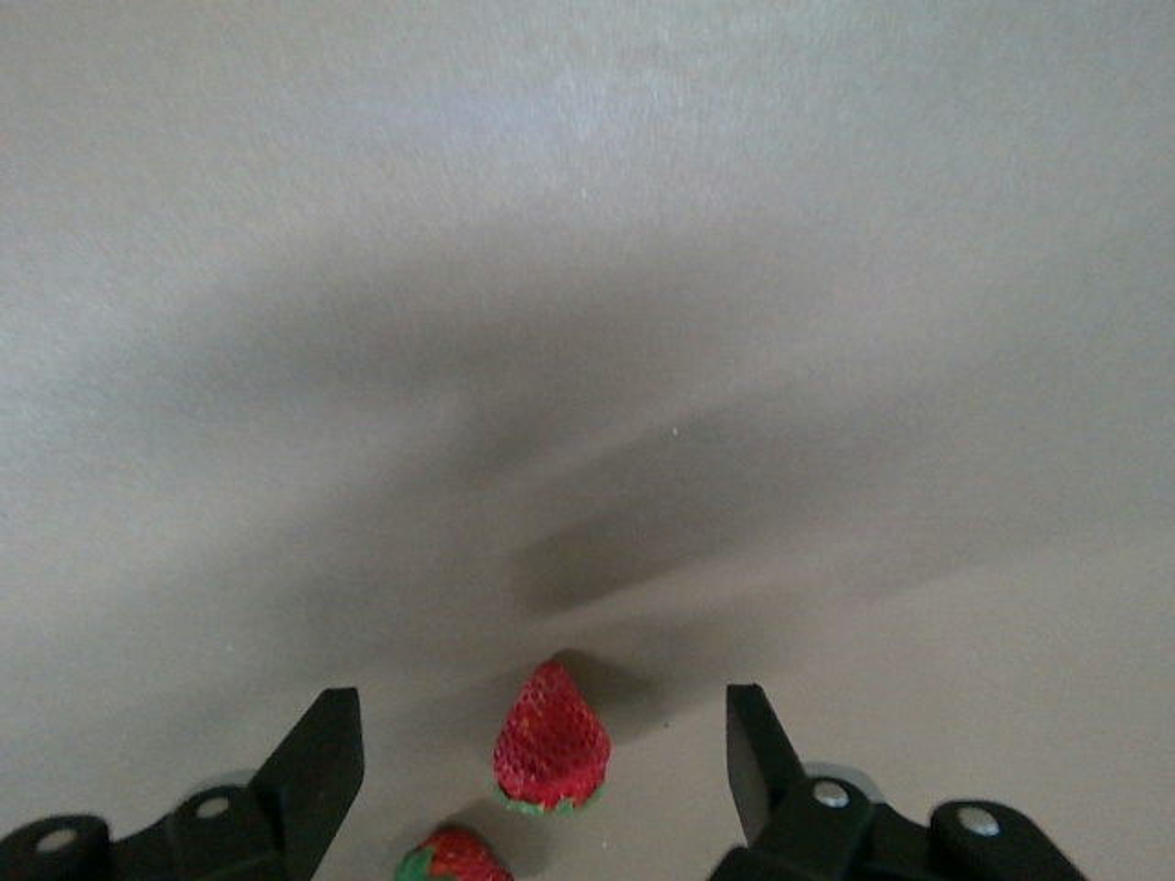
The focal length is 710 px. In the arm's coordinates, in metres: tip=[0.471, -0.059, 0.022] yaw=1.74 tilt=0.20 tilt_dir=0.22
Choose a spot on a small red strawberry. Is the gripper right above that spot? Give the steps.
Small red strawberry: pixel (553, 751)
Going straight down, the gripper lands at: (549, 629)
Error right in the picture ~ 0.001 m
Error up in the picture ~ -0.026 m
Picture right, in the arm's axes = (cos(yaw), sin(yaw)) = (cos(1.74), sin(1.74)) = (-0.168, 0.986)
Picture up, in the arm's axes = (-sin(yaw), cos(yaw)) = (-0.986, -0.168)
Move = error right * picture right + error up * picture up = 0.001 * (-0.168, 0.986) + (-0.026) * (-0.986, -0.168) = (0.025, 0.005) m
Target = tip + move = (0.471, -0.059) + (0.025, 0.005) = (0.496, -0.054) m
Length of the move = sqrt(0.025**2 + 0.005**2) = 0.025 m
Lined up (within 0.02 m)? 0.025 >= 0.02, so no
